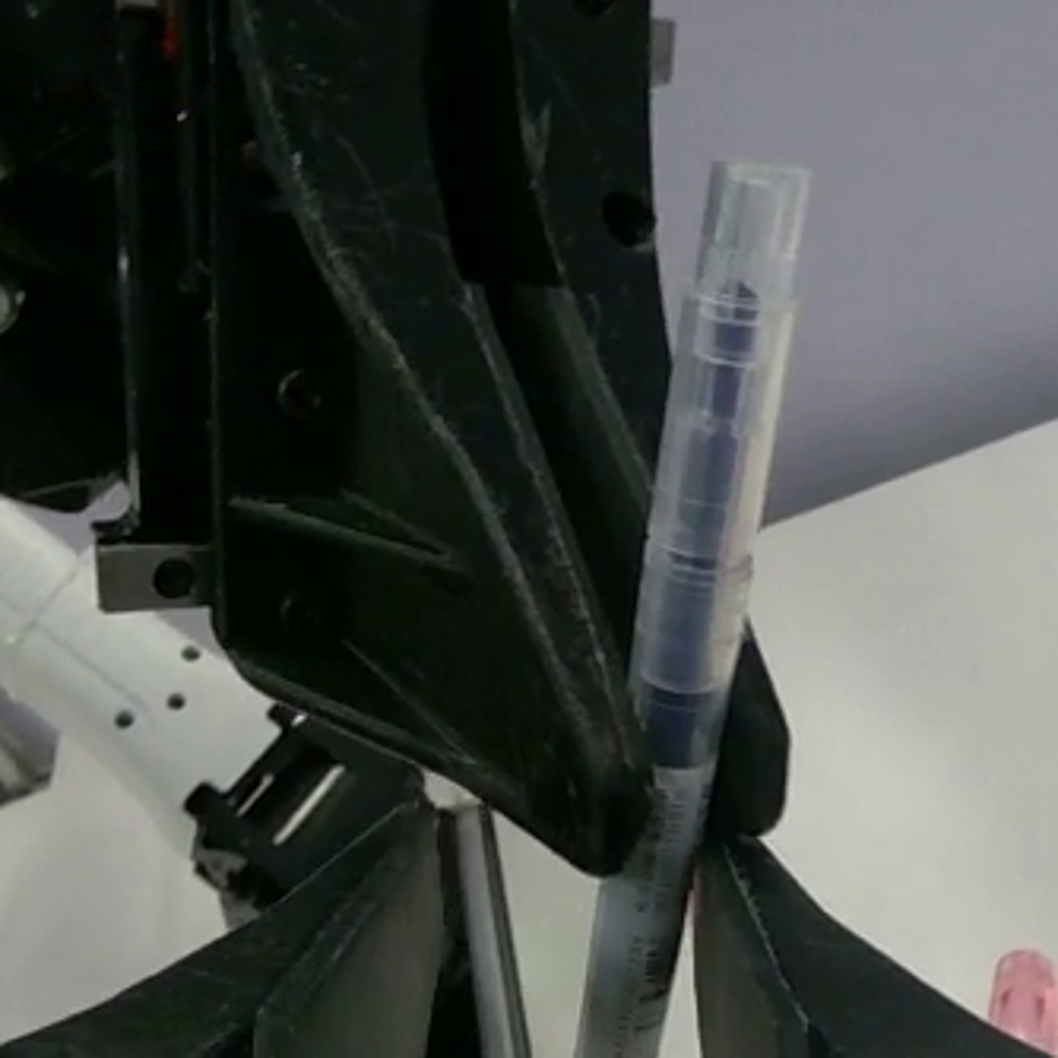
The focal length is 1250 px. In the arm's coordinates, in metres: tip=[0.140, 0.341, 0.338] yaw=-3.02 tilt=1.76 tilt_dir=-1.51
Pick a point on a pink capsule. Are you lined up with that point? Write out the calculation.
Pink capsule: pixel (1021, 983)
Where the gripper would land if it went straight down: (561, 834)
Offset right in the image ≈ 0.068 m
Offset up in the image ≈ 0.186 m (as if seen from straight overhead; perspective puts the point's pixel below the landing spot)
Image right, in the arm's axes = (cos(yaw), sin(yaw)) = (cos(-3.02), sin(-3.02)) = (-0.993, -0.121)
Image up, in the arm's axes = (-sin(yaw), cos(yaw)) = (0.121, -0.993)
Move = offset right × image right + offset up × image up = 0.068 × (-0.993, -0.121) + 0.186 × (0.121, -0.993) = (-0.045, -0.193) m
Target = tip + move = (0.140, 0.341) + (-0.045, -0.193) = (0.095, 0.148) m
Length of the move = √((-0.045)² + (-0.193)²) = 0.198 m
Lined up (within 0.02 m)? 0.198 ≥ 0.02, so no
